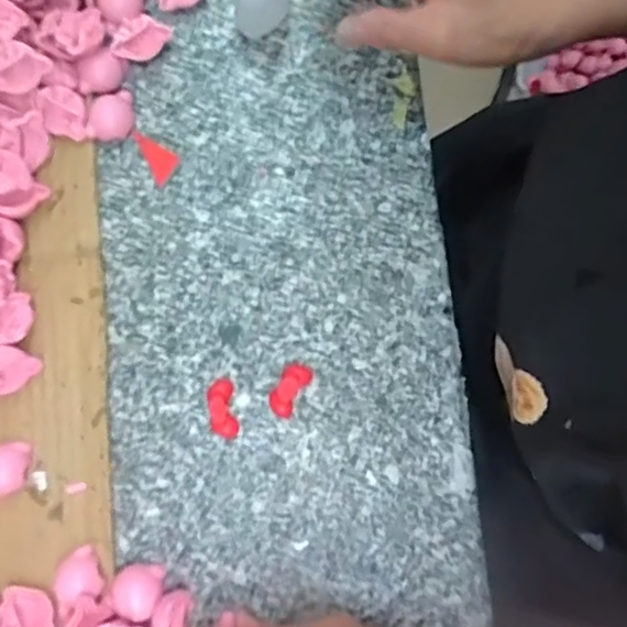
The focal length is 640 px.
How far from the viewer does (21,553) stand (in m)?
0.36

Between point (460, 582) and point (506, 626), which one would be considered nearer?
point (460, 582)

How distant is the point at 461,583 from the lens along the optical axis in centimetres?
37.3

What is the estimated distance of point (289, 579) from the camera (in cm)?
37.0

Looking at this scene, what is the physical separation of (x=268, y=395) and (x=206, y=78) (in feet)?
0.67

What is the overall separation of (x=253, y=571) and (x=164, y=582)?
0.05 meters

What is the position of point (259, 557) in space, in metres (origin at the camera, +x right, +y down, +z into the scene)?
(-0.032, 0.138, 0.370)

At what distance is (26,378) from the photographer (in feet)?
1.19

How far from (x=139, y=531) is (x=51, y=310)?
13.9cm

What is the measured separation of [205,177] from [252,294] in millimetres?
80

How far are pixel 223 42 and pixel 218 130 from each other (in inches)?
2.39

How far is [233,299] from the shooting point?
384 mm

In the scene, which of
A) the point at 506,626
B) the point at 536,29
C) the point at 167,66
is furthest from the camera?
the point at 506,626

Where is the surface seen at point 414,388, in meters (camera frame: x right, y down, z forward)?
(0.058, 0.043, 0.383)

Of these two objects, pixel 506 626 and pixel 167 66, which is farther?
pixel 506 626

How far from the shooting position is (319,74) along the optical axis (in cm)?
40.3

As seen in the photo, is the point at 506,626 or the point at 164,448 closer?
the point at 164,448

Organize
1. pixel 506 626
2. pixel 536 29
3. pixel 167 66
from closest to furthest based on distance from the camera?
pixel 536 29, pixel 167 66, pixel 506 626

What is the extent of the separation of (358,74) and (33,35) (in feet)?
0.67

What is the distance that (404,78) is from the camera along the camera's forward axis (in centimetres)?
40.3

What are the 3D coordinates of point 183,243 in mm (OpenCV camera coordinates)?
(-81, -43, 387)

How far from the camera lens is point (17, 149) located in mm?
370

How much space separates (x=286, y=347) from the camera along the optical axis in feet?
1.25
